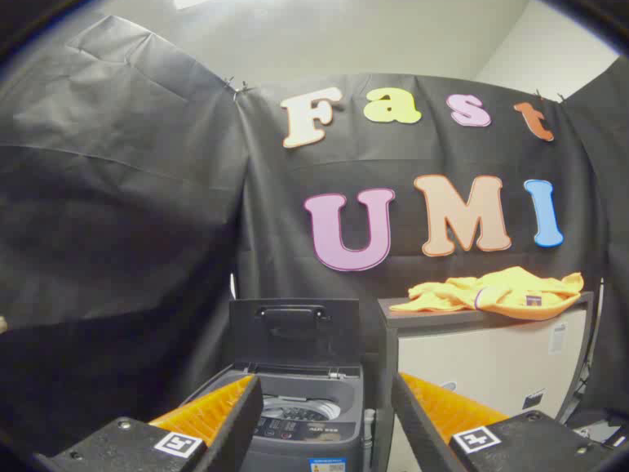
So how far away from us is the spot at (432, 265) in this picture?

80.7 centimetres

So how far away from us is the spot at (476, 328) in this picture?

29.8 centimetres

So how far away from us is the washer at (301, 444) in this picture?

32.5 centimetres

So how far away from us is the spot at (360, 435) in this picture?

34.5 centimetres

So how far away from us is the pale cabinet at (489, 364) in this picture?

28.2 centimetres

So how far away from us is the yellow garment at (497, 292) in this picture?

31.2 centimetres

